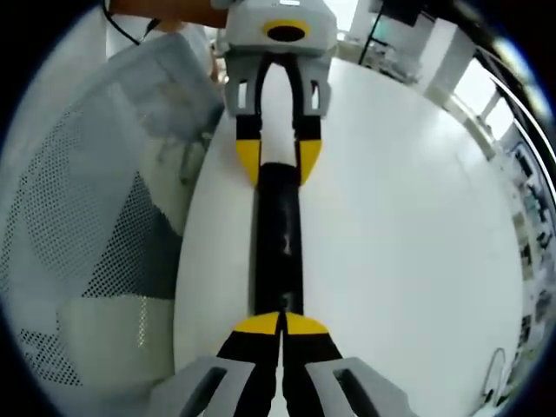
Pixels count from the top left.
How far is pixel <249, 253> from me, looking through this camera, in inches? 6.1
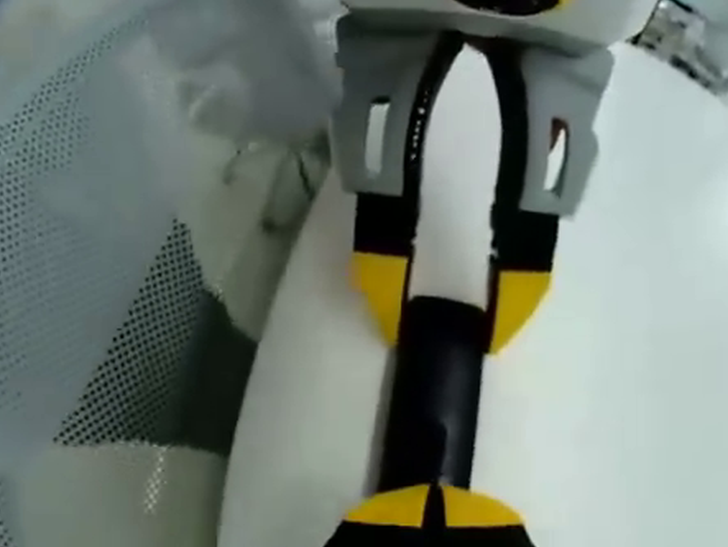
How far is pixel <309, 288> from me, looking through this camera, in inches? 6.9
